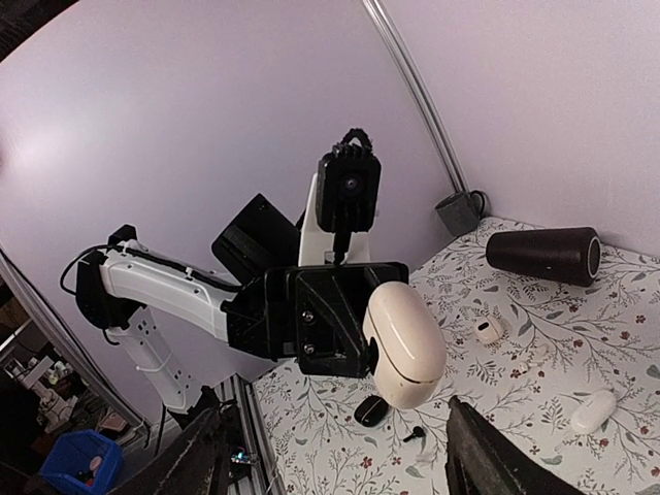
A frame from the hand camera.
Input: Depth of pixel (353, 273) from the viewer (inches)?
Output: That's 8.8 inches.
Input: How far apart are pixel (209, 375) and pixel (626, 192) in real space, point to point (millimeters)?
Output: 945 millimeters
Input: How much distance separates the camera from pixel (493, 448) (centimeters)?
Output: Looks like 6.5 centimeters.
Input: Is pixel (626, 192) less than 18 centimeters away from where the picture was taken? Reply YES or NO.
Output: NO.
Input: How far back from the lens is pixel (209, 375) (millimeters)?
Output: Somewhere near 781 millimeters.
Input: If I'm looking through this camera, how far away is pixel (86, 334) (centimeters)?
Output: It's roughly 64.8 centimeters from the lens.
